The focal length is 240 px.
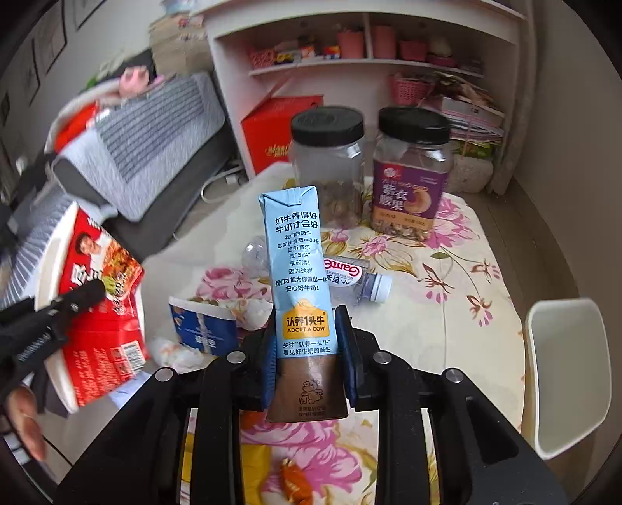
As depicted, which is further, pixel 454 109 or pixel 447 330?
pixel 454 109

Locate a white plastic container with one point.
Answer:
(564, 373)

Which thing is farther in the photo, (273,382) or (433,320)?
(433,320)

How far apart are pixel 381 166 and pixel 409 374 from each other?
0.811 feet

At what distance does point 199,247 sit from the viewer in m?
0.401

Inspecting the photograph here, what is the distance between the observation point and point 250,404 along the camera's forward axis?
0.063 metres

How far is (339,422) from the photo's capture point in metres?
0.190

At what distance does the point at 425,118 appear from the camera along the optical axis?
8.93 inches

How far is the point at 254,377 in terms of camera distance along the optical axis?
0.230 feet

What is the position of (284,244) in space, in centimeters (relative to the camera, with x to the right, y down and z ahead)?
(-1.3, -0.4, 11.1)

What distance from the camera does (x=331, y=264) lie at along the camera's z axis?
250 millimetres

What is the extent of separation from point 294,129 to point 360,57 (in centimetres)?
77.4

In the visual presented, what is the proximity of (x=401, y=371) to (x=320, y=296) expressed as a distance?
4.7 centimetres

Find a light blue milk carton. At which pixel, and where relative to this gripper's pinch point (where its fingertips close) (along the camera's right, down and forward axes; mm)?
(299,272), offset (-6, -28, -26)

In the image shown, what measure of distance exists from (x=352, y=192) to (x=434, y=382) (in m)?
0.271

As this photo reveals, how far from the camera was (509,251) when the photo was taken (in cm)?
57.4

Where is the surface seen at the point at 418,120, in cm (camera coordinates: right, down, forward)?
(12.3, -15.4, 22.4)

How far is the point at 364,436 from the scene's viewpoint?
0.176 m

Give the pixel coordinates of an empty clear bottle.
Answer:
(350, 280)

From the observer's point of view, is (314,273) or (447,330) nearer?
(314,273)
